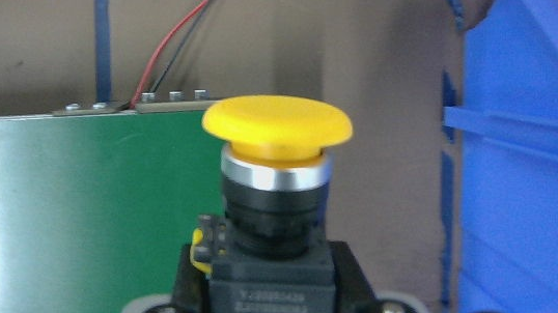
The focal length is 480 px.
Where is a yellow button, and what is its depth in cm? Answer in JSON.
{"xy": [269, 130], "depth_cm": 13.0}
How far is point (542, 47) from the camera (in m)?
0.242
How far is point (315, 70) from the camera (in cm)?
33.3
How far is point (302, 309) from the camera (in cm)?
13.0
